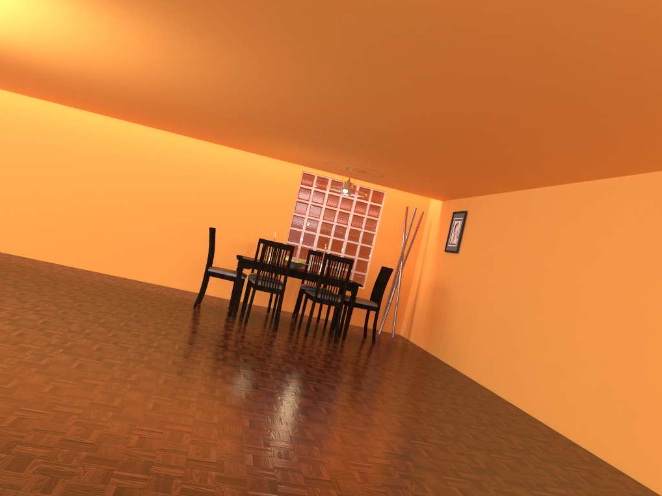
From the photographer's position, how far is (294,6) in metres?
2.24

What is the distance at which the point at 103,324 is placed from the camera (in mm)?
3894

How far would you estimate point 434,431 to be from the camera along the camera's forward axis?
311 cm

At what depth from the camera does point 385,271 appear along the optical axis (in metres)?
6.12

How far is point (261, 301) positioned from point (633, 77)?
5348 mm

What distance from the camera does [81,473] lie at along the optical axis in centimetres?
173

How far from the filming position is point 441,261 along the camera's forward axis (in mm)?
6466

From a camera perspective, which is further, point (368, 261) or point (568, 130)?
point (368, 261)

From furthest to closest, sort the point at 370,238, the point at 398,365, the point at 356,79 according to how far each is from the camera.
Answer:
the point at 370,238 > the point at 398,365 > the point at 356,79

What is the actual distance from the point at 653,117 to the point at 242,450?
2250mm

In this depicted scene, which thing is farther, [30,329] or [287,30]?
[30,329]

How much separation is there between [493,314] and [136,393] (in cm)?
332

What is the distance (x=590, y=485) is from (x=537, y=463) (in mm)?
262

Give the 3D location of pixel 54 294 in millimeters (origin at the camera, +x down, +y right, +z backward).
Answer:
(372, -2201, -4591)

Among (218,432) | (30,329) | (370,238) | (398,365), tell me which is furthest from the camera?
(370,238)

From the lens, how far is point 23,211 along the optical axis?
21.3 feet

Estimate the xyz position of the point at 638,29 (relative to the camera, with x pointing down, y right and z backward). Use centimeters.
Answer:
(-69, 97, -181)

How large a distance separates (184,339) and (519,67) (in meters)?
2.80

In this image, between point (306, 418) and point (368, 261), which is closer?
point (306, 418)

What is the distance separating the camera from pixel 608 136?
297cm

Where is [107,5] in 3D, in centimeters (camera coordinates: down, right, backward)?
(-114, -105, -271)

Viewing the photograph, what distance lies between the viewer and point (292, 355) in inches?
170

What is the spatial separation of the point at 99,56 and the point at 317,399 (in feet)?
8.39
